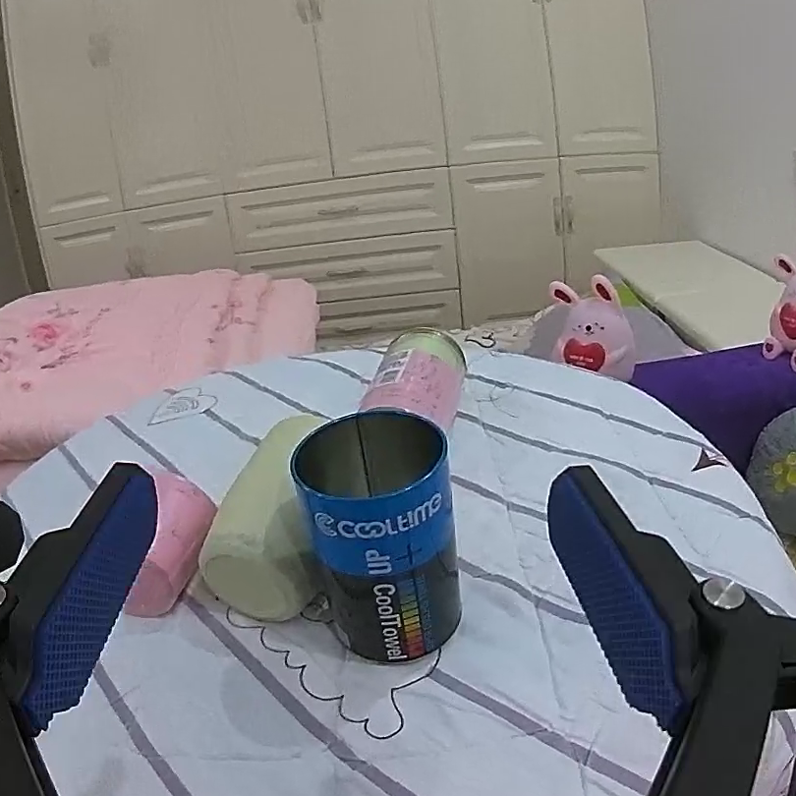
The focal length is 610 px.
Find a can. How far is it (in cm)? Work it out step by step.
Location: (363, 553)
Opposite edges: (312, 543), (453, 530)
Size in pixels = sqrt((453 - 312)^2 + (543 - 530)^2) = 142 px
True size: about 5.9 cm
Distance = focal length * true size / size in pixels = 610 * 5.9 / 142 = 25.3 cm
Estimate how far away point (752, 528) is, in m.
0.29
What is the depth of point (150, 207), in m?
2.15
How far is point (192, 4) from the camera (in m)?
1.90
